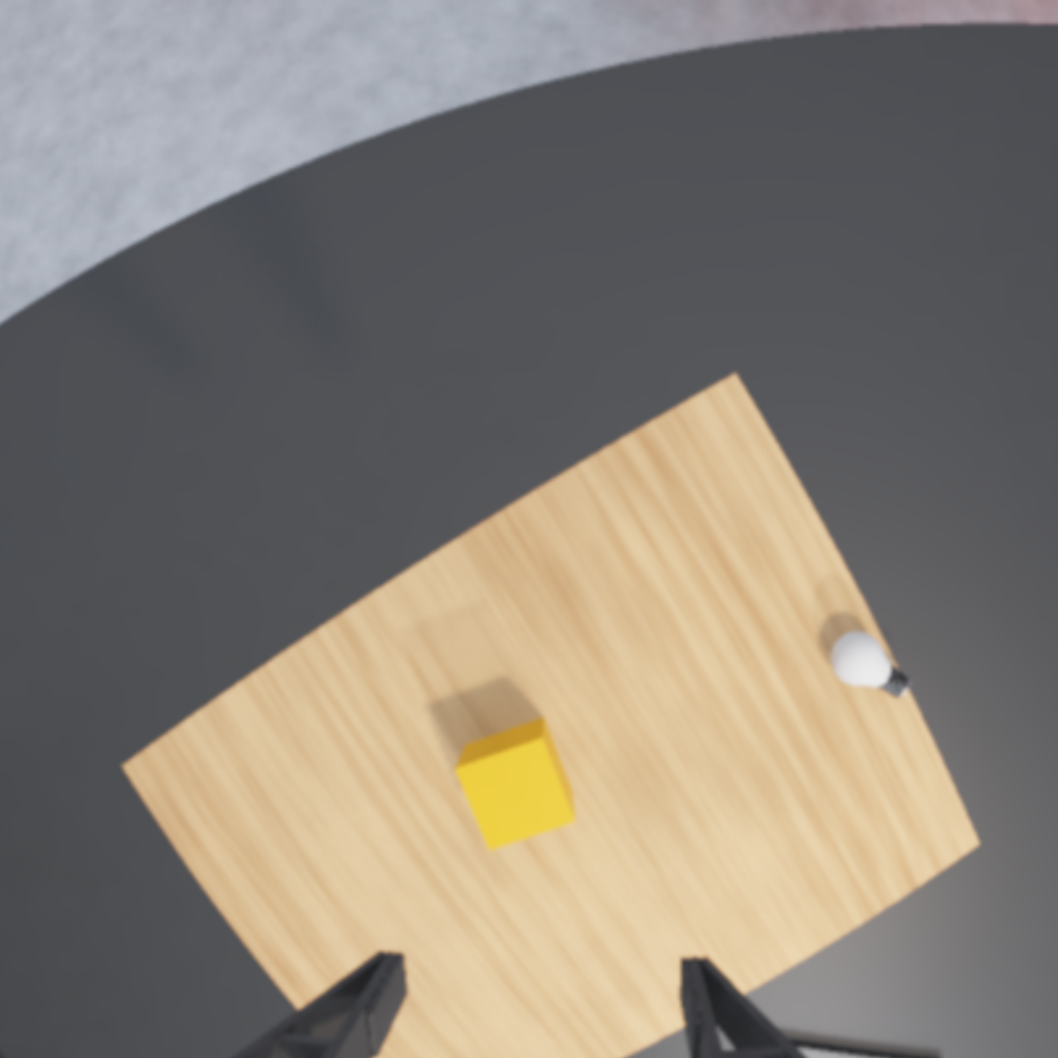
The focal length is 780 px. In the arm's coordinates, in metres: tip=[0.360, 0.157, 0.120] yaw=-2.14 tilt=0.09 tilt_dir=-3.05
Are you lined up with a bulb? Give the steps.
Bulb: at (867, 665)
Where the gripper would land: (551, 705)
Offset right in the picture ≈ 0.129 m
Offset up in the picture ≈ 0.019 m
Picture right, in the arm's axes = (cos(yaw), sin(yaw)) = (cos(-2.14), sin(-2.14)) = (-0.539, -0.842)
Picture up, in the arm's axes = (-sin(yaw), cos(yaw)) = (0.842, -0.539)
Move = offset right * picture right + offset up * picture up = 0.129 * (-0.539, -0.842) + 0.019 * (0.842, -0.539) = (-0.054, -0.119) m
New position = tip + move = (0.360, 0.157) + (-0.054, -0.119) = (0.306, 0.038) m
Distance to move = sqrt((-0.054)^2 + (-0.119)^2) = 0.131 m
Lined up (within 0.02 m)? 0.131 >= 0.02, so no
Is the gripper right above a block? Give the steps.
Block: at (515, 783)
Where the gripper would land: (551, 705)
Offset right in the picture ≈ -0.013 m
Offset up in the picture ≈ -0.022 m
Picture right, in the arm's axes = (cos(yaw), sin(yaw)) = (cos(-2.14), sin(-2.14)) = (-0.539, -0.842)
Picture up, in the arm's axes = (-sin(yaw), cos(yaw)) = (0.842, -0.539)
Move = offset right * picture right + offset up * picture up = -0.013 * (-0.539, -0.842) + (-0.022) * (0.842, -0.539) = (-0.012, 0.023) m
New position = tip + move = (0.360, 0.157) + (-0.012, 0.023) = (0.348, 0.180) m
Distance to move = sqrt((-0.012)^2 + 0.023^2) = 0.026 m
Lined up (within 0.02 m)? 0.026 >= 0.02, so no
